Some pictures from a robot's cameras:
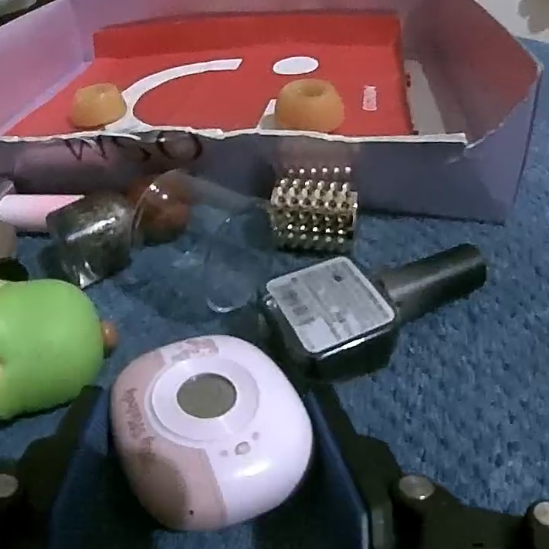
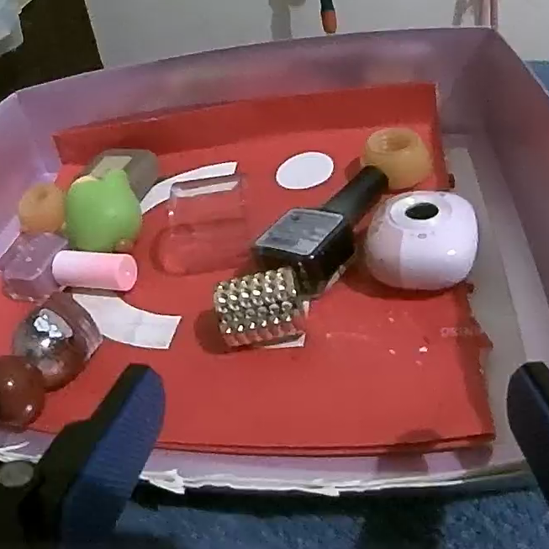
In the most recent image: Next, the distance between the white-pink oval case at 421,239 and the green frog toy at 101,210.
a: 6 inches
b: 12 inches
a
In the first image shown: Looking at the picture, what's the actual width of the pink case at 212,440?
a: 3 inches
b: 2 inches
b
